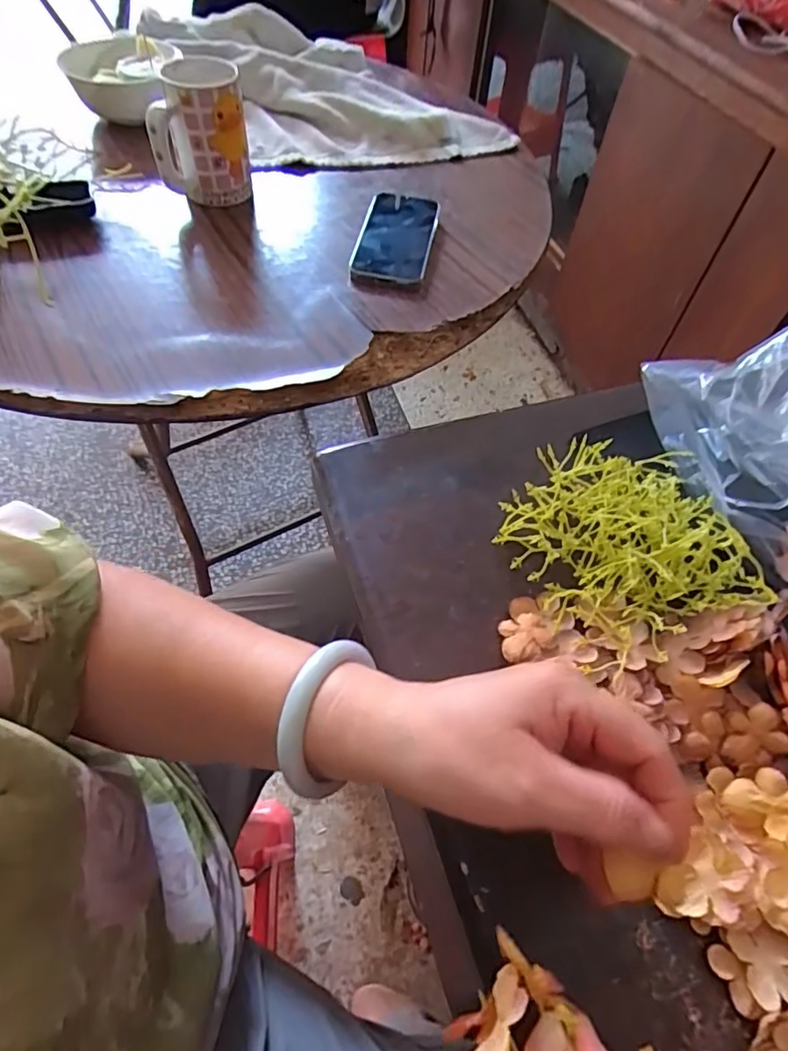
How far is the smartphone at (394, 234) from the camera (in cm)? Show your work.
Opposite edges: (406, 195), (383, 284)
Real size parallel to the image plane ≈ 10.4 cm
Apparent size = √((406 - 383)² + (284 - 195)²) = 92 px
Focal length ≈ 560 px
Distance = focal length × real size / apparent size = 560 × 10.4 / 92 = 63.3 cm
